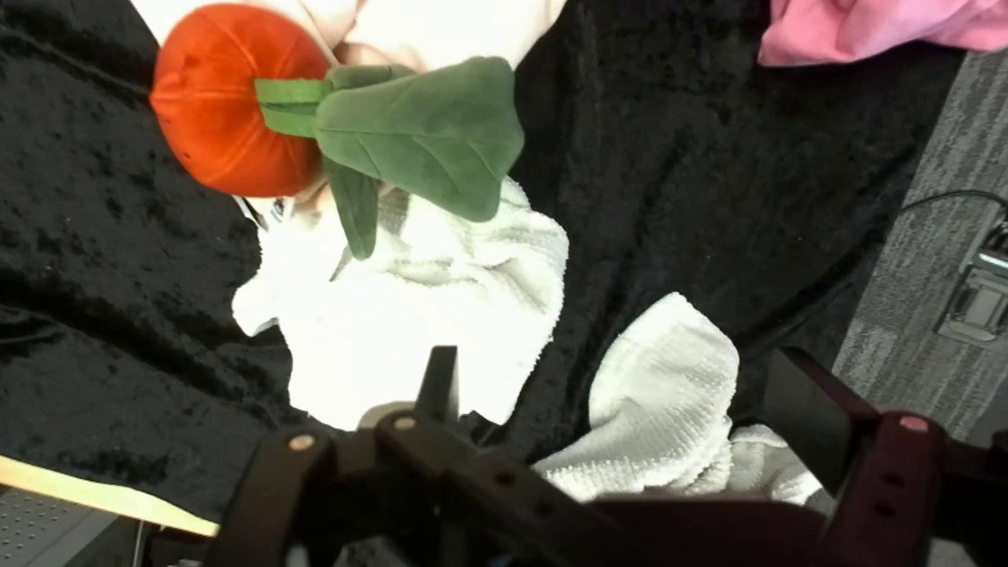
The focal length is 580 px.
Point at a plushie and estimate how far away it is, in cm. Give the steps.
Pixel: (274, 119)
Endpoints: (151, 100), (505, 174)
Size in pixels = sqrt((505 - 151)**2 + (174 - 100)**2) = 362 px
Physical size ~ 15.2 cm
Distance = focal length * physical size / size in pixels = 580 * 15.2 / 362 = 24.4 cm
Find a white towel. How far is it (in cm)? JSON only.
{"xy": [659, 446], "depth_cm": 31.3}
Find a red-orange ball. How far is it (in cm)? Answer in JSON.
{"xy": [236, 44], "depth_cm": 23.5}
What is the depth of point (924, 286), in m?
1.230
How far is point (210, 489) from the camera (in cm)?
40.7
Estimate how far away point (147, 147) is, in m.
0.350
